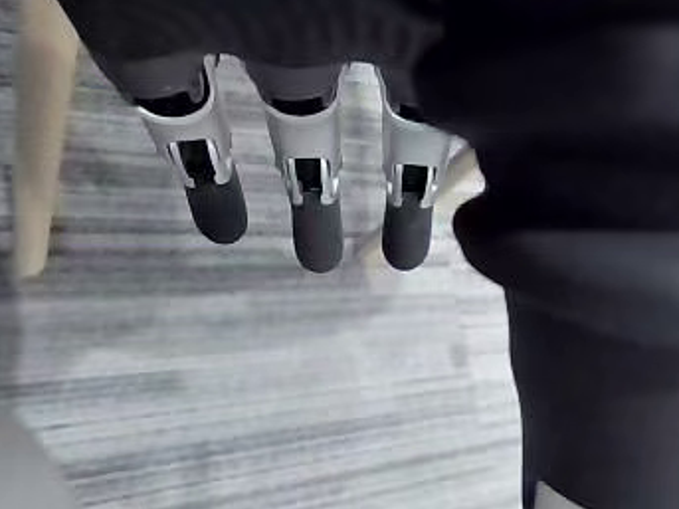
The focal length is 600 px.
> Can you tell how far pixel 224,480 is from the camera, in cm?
Maybe 57.2 cm.
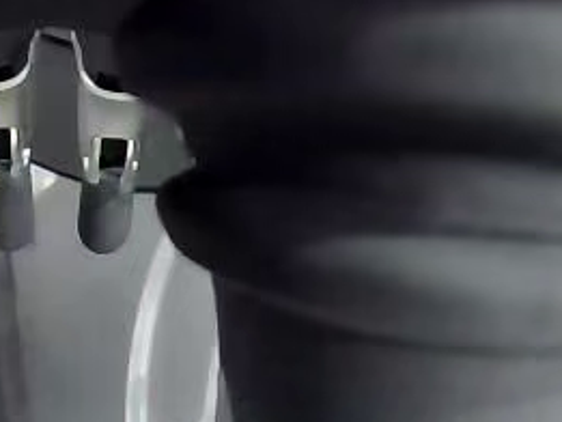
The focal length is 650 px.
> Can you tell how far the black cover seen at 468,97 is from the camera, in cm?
Maybe 5.4 cm.
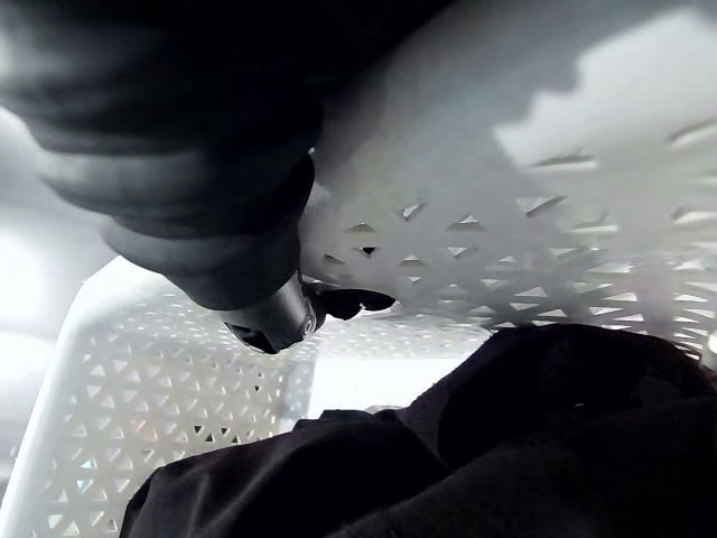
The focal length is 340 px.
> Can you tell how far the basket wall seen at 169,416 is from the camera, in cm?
Maybe 20.7 cm.
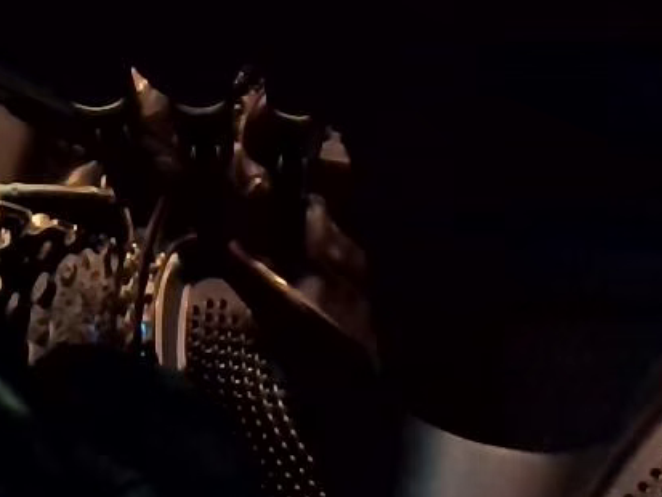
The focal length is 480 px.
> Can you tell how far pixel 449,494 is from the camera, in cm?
Maybe 9.9 cm.
